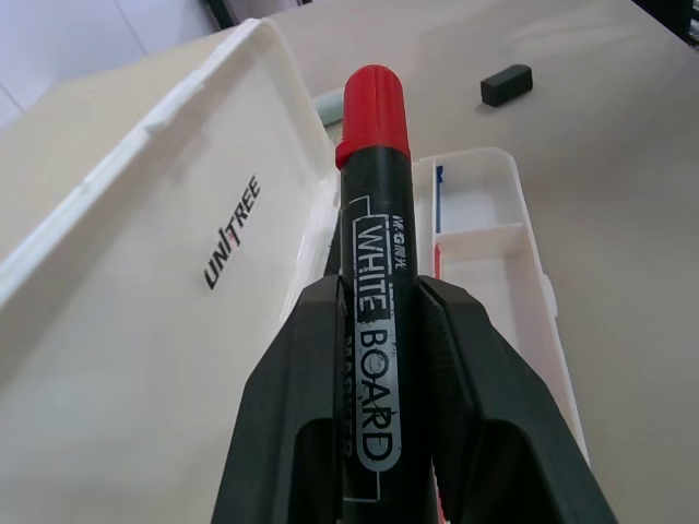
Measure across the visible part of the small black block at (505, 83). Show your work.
Actual size ≈ 1.8 cm
Edge pixels: (500, 72), (513, 98)
Size in the image = √((513 - 500)² + (98 - 72)²) = 29 px
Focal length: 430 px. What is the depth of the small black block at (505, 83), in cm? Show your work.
Depth = focal length · actual size / size in the image = 430 · 1.8 / 29 = 26.7 cm
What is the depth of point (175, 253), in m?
0.106
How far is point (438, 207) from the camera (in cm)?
21.2
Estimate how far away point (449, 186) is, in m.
0.229
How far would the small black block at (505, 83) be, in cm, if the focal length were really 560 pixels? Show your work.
Depth = focal length · actual size / size in the image = 560 · 1.8 / 29 = 34.8 cm
